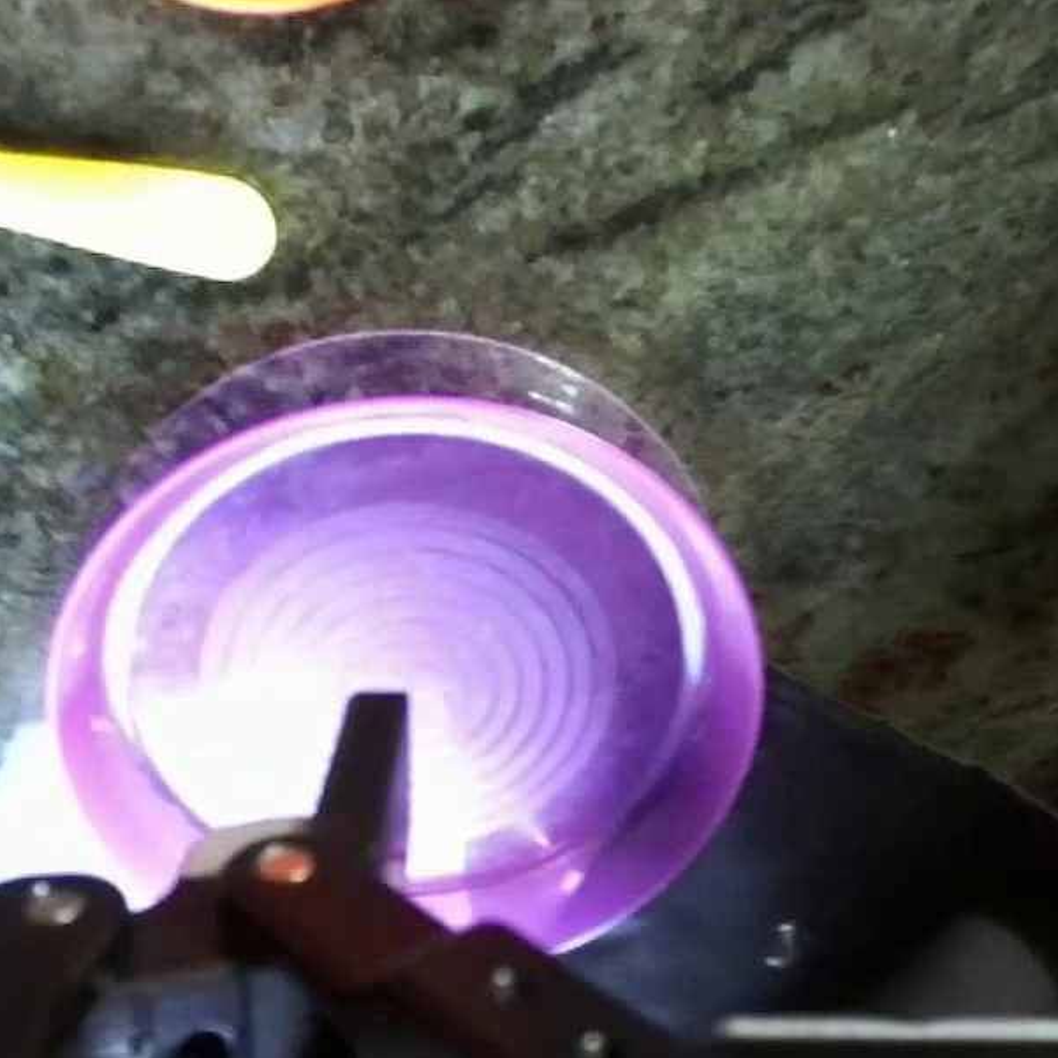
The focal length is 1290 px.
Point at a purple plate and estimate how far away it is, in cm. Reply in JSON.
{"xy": [418, 543], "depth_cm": 33.2}
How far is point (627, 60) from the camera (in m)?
0.280
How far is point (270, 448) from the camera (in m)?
0.311
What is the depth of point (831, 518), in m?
0.344
